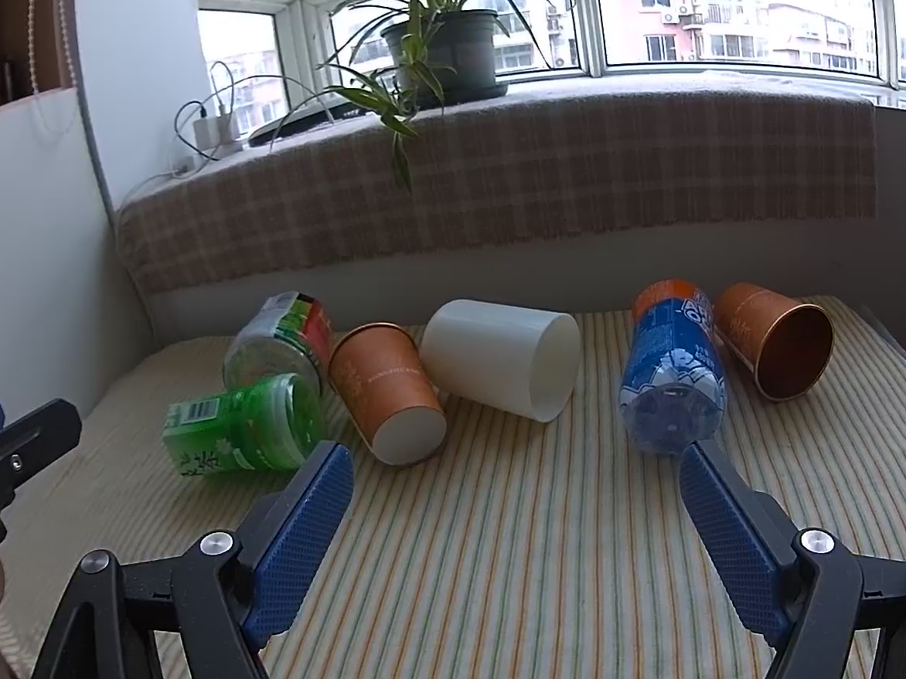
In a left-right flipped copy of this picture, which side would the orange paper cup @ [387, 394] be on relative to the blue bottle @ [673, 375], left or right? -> right
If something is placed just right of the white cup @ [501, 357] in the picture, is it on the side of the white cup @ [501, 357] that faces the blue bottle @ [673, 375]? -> yes
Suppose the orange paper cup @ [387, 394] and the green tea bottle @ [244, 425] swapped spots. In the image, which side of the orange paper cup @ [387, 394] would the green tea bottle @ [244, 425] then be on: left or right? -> right
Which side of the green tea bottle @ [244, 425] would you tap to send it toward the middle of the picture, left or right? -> left
